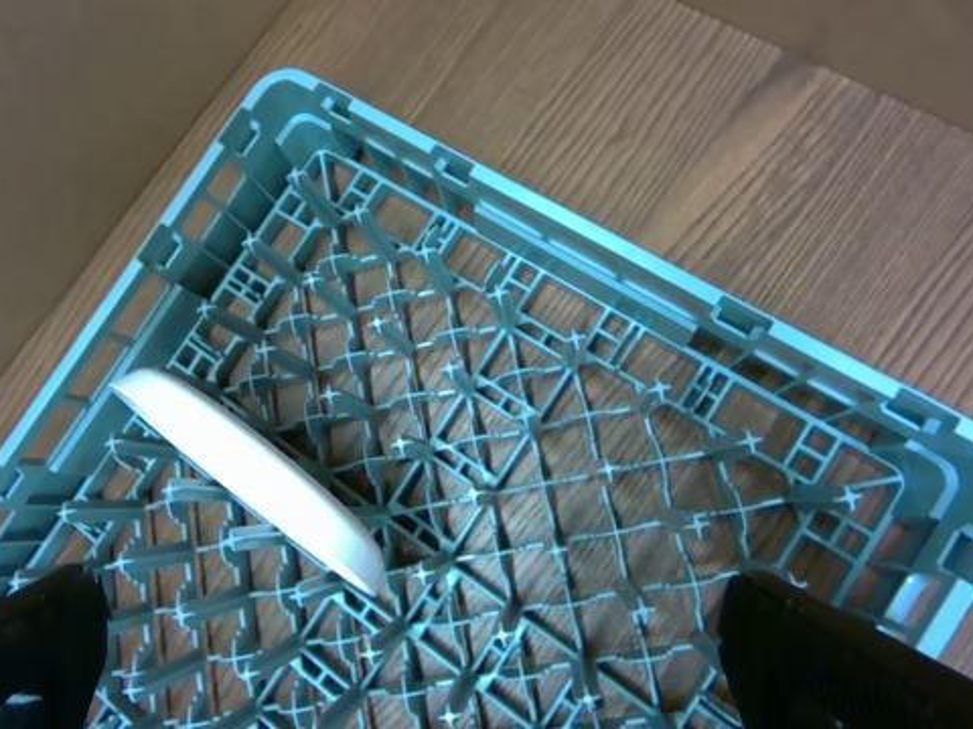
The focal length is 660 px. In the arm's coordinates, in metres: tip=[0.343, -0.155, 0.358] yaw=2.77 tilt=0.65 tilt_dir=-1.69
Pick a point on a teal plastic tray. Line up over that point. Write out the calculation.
Teal plastic tray: pixel (590, 438)
Spot straight below the gripper: (514, 518)
Error right in the picture ≈ 0.052 m
Error up in the picture ≈ 0.052 m
Picture right, in the arm's axes = (cos(yaw), sin(yaw)) = (cos(2.77), sin(2.77)) = (-0.932, 0.363)
Picture up, in the arm's axes = (-sin(yaw), cos(yaw)) = (-0.363, -0.932)
Move = error right · picture right + error up · picture up = 0.052 · (-0.932, 0.363) + 0.052 · (-0.363, -0.932) = (-0.067, -0.030) m
Goal = tip + move = (0.343, -0.155) + (-0.067, -0.030) = (0.276, -0.185) m
Distance to move = √((-0.067)² + (-0.030)²) = 0.073 m
Already lined up (within 0.02 m)? 0.073 ≥ 0.02, so no
